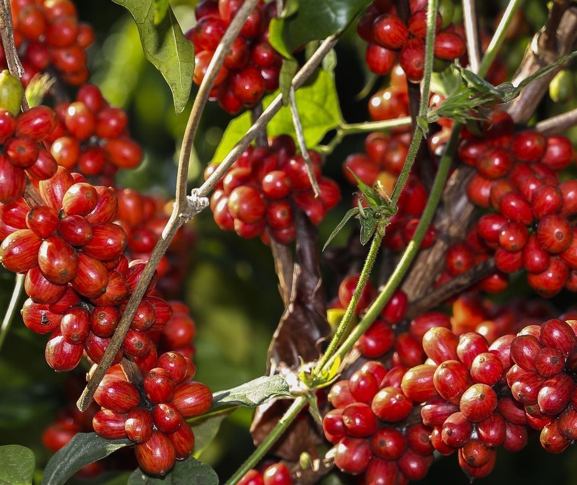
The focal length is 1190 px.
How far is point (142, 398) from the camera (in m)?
0.36
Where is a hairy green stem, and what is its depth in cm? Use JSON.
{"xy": [408, 251], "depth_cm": 38.7}
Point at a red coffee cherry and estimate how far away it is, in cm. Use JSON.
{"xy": [117, 395], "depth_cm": 35.4}
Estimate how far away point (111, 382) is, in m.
0.36
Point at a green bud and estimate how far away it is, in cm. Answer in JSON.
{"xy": [562, 87], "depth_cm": 46.4}
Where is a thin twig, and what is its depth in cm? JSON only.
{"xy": [266, 116], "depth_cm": 35.8}
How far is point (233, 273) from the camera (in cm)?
60.5
